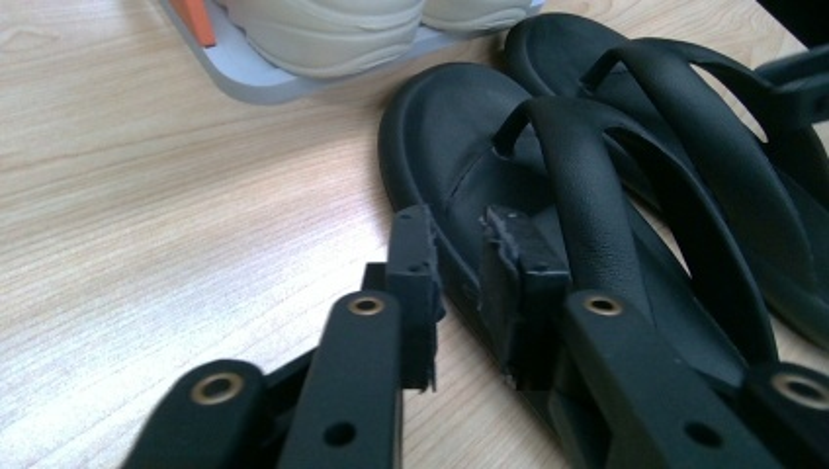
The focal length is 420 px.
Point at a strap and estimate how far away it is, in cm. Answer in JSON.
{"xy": [573, 122], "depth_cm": 17.3}
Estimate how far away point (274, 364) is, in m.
0.153
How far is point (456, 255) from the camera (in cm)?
17.2
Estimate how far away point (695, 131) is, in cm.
18.9
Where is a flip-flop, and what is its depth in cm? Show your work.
Position in the image: (444, 170)
Edges: (383, 178), (740, 256)
Size in the image = √((740 − 383)² + (256 − 178)²) = 365 px
Physical size ≈ 15.7 cm
Distance = focal length × physical size ÷ size in the image = 420 × 15.7 ÷ 365 = 18.1 cm
